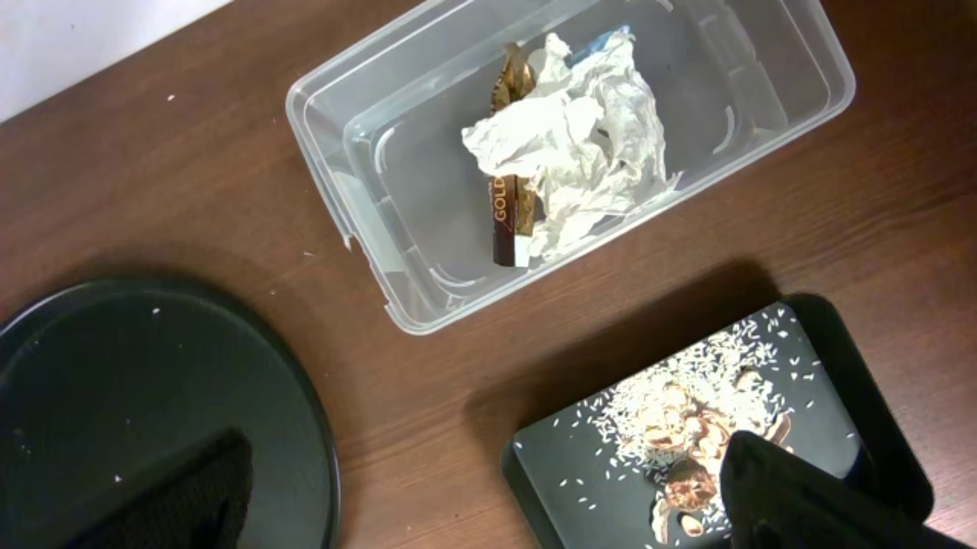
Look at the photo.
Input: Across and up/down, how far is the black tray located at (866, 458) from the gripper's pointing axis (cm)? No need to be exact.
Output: right 30, down 22
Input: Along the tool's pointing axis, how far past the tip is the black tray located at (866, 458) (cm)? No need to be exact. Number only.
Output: 22
